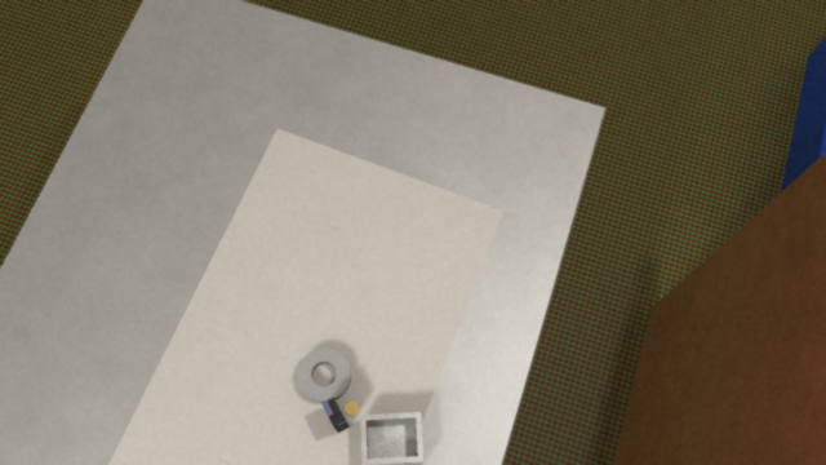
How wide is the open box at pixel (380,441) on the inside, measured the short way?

2 inches

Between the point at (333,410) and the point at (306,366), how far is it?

3 inches

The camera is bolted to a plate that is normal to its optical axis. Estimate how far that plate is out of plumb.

70 deg

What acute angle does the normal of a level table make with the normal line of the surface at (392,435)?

0 deg

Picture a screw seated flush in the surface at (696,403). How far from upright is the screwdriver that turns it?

90 deg

